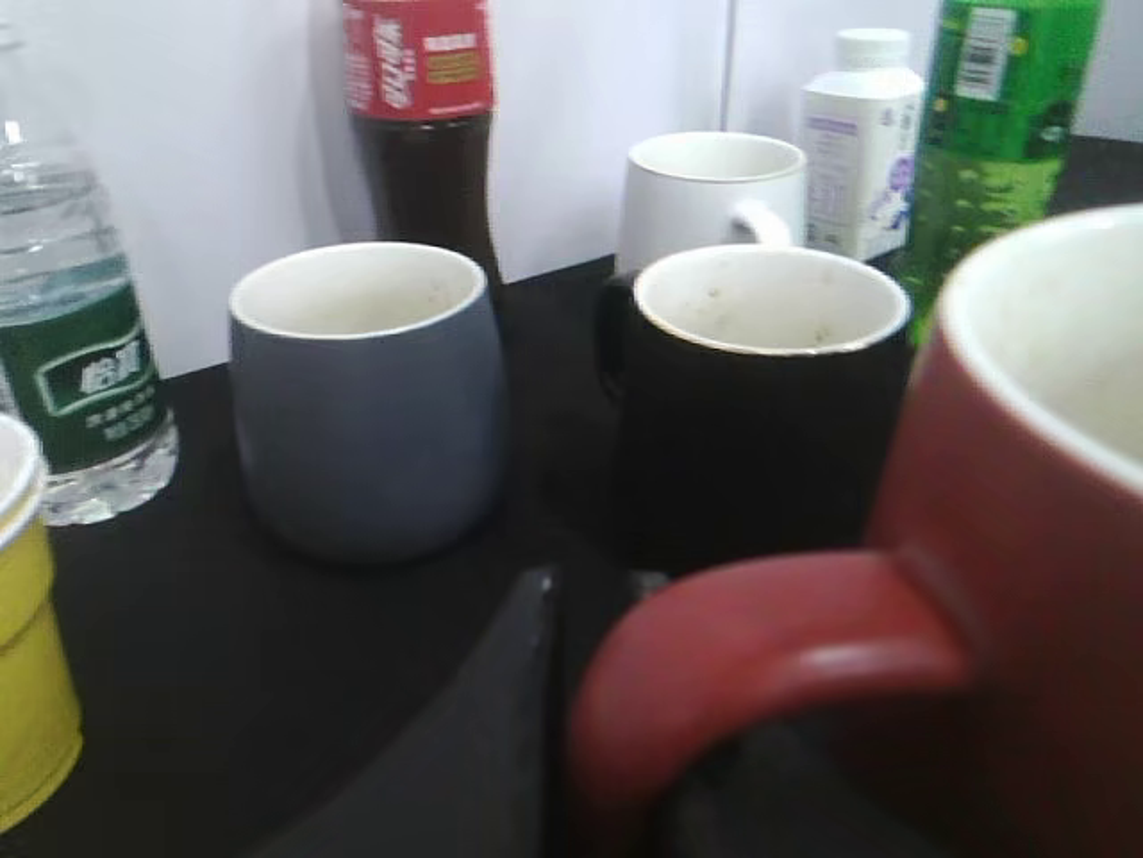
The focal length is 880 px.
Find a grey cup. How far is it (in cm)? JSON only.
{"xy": [367, 365], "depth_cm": 24.4}
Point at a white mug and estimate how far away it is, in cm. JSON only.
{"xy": [704, 188], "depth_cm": 36.4}
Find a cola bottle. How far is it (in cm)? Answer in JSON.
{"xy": [418, 54], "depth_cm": 33.6}
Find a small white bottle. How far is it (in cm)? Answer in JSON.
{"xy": [859, 108], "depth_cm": 47.9}
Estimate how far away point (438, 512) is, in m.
0.269
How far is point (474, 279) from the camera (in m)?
0.280
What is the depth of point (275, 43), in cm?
36.7
